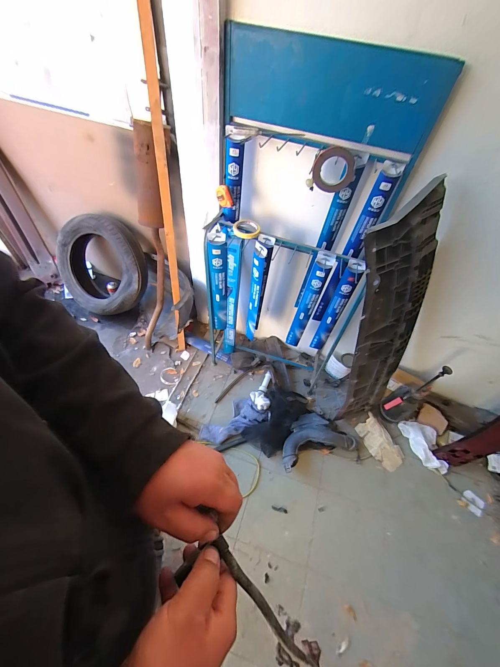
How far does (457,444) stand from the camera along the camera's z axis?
1.282 meters

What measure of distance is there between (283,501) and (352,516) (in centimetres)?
31.6

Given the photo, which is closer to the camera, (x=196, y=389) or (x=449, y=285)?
(x=449, y=285)

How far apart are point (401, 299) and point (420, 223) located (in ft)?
0.957

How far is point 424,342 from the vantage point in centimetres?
134.4

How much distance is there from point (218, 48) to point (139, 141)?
1.525ft

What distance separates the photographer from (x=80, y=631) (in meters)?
0.201

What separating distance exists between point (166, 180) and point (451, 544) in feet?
6.315

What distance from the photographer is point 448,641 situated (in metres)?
0.992

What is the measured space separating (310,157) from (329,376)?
45.92 inches

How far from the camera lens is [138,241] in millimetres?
1571

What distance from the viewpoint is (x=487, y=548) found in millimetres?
1186

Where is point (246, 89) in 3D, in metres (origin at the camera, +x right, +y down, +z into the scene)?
(-0.012, -0.728, 0.816)

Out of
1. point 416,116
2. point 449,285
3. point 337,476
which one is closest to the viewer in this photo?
point 416,116

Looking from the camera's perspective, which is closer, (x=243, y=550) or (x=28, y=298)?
(x=28, y=298)

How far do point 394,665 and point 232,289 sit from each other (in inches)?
58.80

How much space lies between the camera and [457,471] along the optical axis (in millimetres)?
1378

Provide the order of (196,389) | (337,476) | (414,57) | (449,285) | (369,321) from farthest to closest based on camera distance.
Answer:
1. (196,389)
2. (337,476)
3. (449,285)
4. (369,321)
5. (414,57)

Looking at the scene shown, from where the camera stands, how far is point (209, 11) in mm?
689

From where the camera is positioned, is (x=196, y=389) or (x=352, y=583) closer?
(x=352, y=583)

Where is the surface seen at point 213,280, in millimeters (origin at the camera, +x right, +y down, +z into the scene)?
(-149, -215, 1112)

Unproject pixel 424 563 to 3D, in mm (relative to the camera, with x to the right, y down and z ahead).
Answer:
(724, 955, 1137)

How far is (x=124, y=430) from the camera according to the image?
0.284 meters
